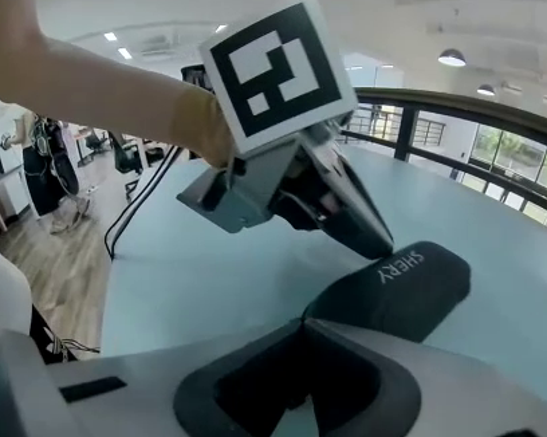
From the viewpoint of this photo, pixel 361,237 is 0.141 m away.
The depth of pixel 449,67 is 3.139 m.
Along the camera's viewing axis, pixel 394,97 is 0.648 m out.
